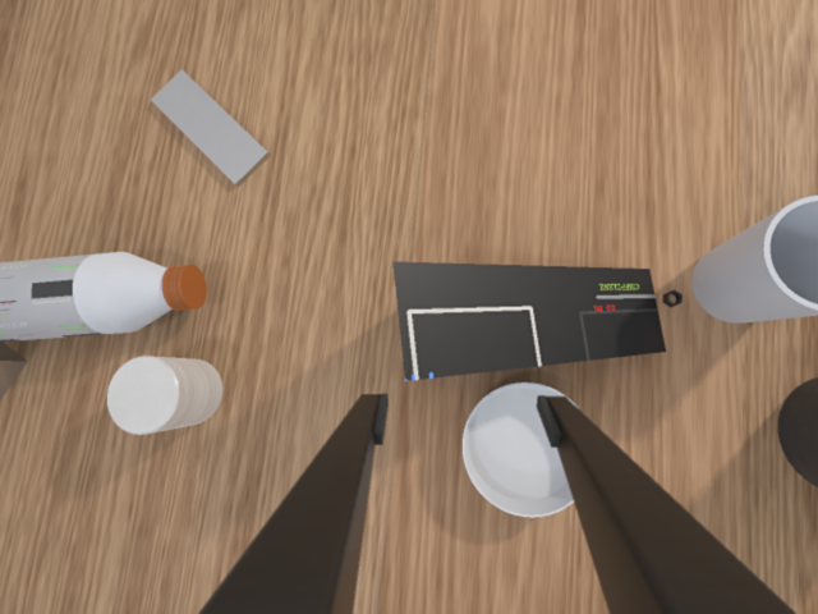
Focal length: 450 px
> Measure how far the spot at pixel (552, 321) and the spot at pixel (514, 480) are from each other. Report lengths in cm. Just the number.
10.7
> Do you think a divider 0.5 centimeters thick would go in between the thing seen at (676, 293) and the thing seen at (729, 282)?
Yep.
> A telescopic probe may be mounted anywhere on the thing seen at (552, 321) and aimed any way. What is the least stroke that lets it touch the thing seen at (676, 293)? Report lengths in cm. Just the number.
0.4
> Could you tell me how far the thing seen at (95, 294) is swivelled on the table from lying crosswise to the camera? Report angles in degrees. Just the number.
3
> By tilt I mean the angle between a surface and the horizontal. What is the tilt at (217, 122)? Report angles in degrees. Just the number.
0
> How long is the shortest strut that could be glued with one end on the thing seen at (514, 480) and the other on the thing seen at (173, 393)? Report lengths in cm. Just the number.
16.8
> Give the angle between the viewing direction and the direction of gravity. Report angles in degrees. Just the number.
11
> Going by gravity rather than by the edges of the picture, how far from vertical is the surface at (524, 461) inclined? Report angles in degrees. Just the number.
90
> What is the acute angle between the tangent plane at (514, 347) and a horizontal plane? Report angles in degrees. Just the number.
33
